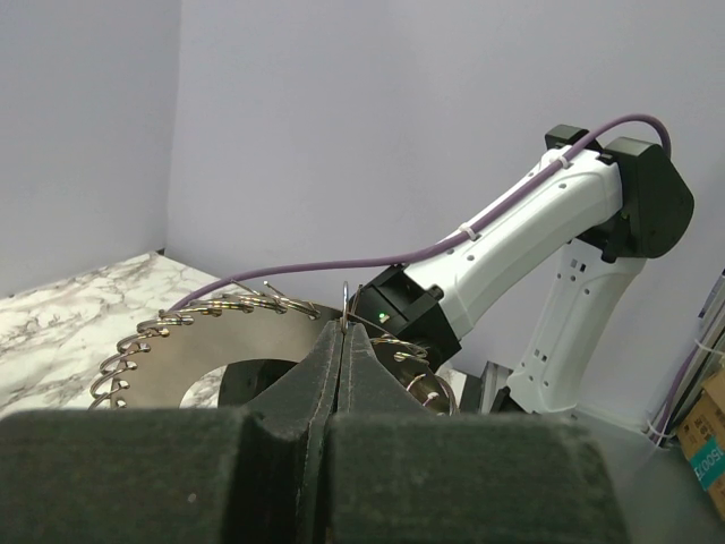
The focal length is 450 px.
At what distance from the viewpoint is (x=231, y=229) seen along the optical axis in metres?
0.94

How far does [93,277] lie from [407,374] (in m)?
0.83

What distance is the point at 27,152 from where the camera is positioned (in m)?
0.65

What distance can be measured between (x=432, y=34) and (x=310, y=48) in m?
0.21

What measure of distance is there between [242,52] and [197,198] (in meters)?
0.31

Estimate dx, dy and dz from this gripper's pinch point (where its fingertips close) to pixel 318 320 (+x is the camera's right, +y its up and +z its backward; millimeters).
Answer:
(-10, 4, -4)

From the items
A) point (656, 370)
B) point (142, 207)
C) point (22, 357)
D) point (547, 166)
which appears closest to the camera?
point (547, 166)

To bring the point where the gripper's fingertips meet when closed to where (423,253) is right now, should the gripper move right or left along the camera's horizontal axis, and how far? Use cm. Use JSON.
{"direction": "right", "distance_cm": 5.3}

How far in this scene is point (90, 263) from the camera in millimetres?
825

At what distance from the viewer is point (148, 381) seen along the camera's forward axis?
15.7 centimetres

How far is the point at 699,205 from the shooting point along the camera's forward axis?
25.73 inches

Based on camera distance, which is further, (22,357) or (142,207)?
(142,207)

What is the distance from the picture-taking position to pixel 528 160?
2.330 ft

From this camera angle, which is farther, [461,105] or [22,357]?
[461,105]

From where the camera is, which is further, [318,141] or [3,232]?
[318,141]

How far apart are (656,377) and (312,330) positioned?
0.80 m

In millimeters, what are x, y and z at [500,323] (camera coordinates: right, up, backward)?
(248, -85, -816)

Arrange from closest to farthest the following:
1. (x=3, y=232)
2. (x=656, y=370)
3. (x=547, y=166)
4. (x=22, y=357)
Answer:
(x=547, y=166)
(x=22, y=357)
(x=3, y=232)
(x=656, y=370)

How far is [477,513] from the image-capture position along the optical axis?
2.9 centimetres

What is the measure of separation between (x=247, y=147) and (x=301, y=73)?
0.18 m

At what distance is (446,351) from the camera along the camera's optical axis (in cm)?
34.1

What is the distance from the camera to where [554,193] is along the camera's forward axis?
13.80 inches

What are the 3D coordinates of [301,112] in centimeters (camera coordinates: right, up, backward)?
(-11.6, 30.1, -80.9)

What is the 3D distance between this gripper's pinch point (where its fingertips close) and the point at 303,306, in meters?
0.02

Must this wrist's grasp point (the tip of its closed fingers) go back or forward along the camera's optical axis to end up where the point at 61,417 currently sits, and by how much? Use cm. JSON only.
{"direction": "back", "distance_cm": 11.5}

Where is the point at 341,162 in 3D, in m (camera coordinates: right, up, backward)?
(-0.044, 0.210, -0.814)

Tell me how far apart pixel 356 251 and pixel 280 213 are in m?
0.17
